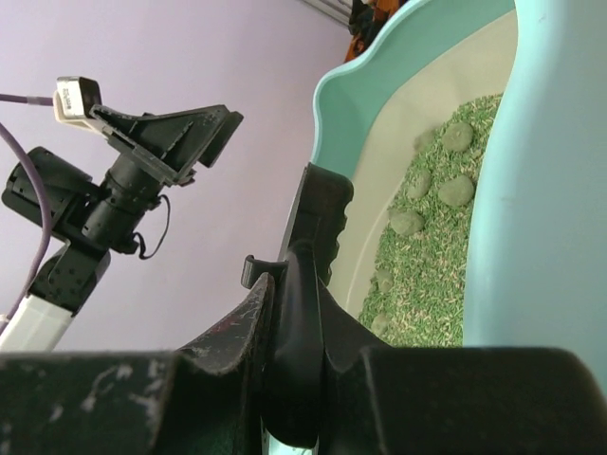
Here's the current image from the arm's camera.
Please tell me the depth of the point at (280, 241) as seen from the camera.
860 millimeters or so.
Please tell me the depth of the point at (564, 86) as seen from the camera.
155 millimeters or so.
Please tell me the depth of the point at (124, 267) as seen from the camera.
763 millimeters or so.
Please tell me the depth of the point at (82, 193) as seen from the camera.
397 millimeters or so.
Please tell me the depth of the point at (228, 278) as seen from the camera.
833 millimeters or so.
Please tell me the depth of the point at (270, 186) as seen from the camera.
840 millimeters or so.
